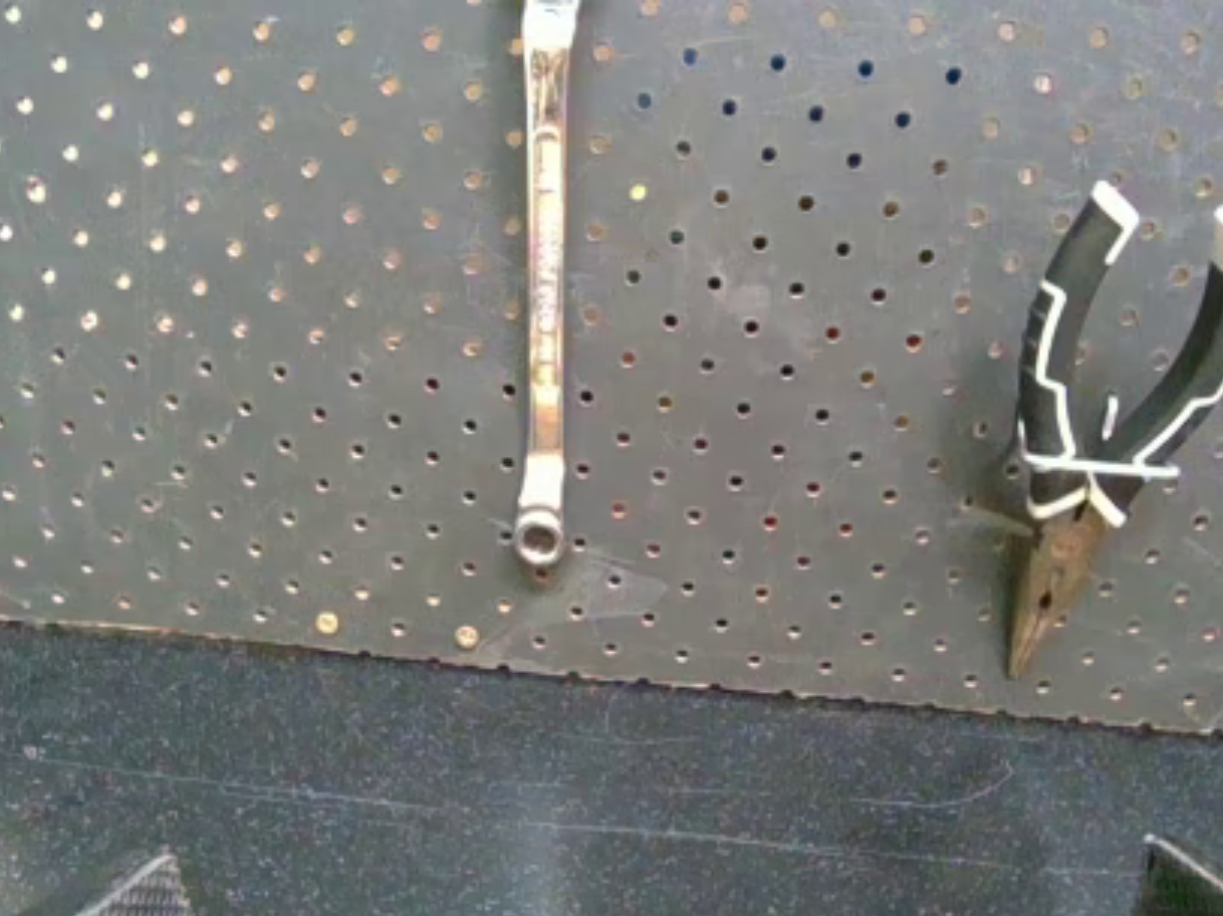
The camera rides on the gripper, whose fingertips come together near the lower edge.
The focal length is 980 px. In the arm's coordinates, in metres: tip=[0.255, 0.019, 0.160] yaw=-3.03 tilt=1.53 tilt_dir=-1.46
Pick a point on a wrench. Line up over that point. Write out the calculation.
Wrench: pixel (549, 287)
Where the gripper would land: below the image
Error right in the image ≈ -0.043 m
Error up in the image ≈ 0.238 m
Image right, in the arm's axes = (cos(yaw), sin(yaw)) = (cos(-3.03), sin(-3.03)) = (-0.994, -0.111)
Image up, in the arm's axes = (-sin(yaw), cos(yaw)) = (0.111, -0.994)
Move = error right * image right + error up * image up = -0.043 * (-0.994, -0.111) + 0.238 * (0.111, -0.994) = (0.069, -0.232) m
New position = tip + move = (0.255, 0.019) + (0.069, -0.232) = (0.324, -0.213) m
Length of the move = sqrt(0.069^2 + (-0.232)^2) = 0.242 m
Lined up before the move (within 0.02 m)? 0.242 >= 0.02, so no
